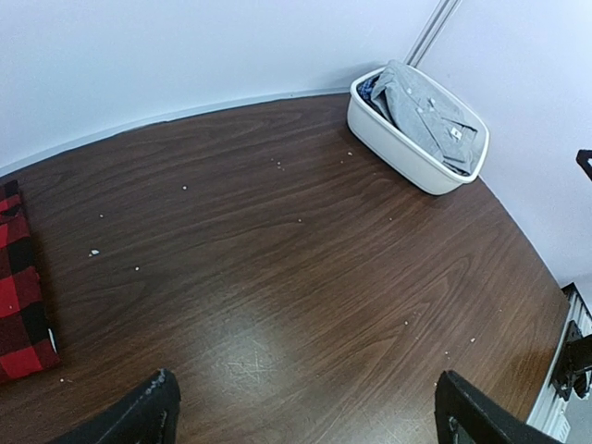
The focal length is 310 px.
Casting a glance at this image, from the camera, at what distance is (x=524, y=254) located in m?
0.555

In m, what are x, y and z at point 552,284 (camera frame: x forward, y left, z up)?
(0.545, -0.566, -0.120)

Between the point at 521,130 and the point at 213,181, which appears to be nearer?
the point at 213,181

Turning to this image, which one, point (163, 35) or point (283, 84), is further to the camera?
point (283, 84)

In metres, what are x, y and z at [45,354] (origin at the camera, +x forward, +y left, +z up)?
(0.201, 0.235, -0.112)

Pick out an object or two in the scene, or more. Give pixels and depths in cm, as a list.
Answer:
- white oval plastic basket (407, 170): 50.3 cm

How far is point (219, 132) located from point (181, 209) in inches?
6.05

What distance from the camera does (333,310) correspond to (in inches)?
13.84

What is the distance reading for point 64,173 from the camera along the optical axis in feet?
1.055

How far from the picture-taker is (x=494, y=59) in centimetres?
55.5

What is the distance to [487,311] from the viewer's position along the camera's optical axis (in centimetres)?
43.1

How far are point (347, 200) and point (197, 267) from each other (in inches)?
9.31

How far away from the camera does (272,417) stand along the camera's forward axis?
0.266 meters

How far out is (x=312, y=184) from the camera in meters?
0.446

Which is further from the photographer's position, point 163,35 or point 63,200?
point 163,35

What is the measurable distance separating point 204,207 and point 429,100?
0.479 m

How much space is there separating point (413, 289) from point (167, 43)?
48.1 centimetres

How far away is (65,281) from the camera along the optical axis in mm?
261
